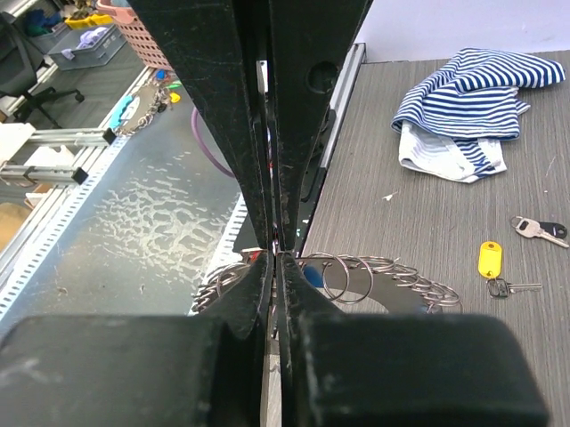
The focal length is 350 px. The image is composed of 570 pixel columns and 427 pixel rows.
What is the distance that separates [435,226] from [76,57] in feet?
12.028

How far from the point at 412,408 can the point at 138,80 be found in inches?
40.53

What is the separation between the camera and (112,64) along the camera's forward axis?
3.013 metres

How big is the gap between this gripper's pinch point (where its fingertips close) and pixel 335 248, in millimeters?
334

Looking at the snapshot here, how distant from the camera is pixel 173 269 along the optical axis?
0.526 metres

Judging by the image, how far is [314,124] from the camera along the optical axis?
4.05 inches

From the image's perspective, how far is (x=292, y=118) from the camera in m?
0.100

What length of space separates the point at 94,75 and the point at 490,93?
3314mm

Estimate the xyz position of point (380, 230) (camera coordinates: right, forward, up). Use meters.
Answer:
(0.135, 0.469, -0.018)

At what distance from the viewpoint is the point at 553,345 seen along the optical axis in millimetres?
342

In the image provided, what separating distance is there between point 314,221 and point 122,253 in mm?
322

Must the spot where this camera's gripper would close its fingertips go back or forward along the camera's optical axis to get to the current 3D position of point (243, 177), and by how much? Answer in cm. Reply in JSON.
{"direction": "back", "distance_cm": 3.2}

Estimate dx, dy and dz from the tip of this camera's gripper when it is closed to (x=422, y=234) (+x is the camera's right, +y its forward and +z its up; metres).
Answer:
(0.185, 0.299, -0.004)

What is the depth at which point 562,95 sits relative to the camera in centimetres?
50.9

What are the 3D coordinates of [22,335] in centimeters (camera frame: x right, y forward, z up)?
(-2.5, 3.4, -1.2)

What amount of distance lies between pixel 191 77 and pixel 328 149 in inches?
19.87

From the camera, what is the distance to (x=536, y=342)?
0.348 meters

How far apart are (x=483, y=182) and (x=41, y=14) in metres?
4.412

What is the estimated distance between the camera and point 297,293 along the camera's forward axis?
9.7 cm

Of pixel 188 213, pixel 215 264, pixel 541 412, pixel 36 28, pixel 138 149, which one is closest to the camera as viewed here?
pixel 541 412

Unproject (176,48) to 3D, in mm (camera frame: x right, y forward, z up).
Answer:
(-24, 80, 39)

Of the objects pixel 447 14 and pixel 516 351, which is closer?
pixel 516 351

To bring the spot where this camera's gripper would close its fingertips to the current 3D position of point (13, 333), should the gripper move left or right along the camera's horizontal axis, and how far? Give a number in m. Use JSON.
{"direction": "left", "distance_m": 0.024}

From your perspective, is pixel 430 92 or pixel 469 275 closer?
pixel 469 275

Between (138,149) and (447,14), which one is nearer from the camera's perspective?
(447,14)

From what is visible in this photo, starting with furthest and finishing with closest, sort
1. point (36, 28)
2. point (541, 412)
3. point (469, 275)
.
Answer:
point (36, 28), point (469, 275), point (541, 412)

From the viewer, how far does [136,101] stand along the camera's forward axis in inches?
32.99
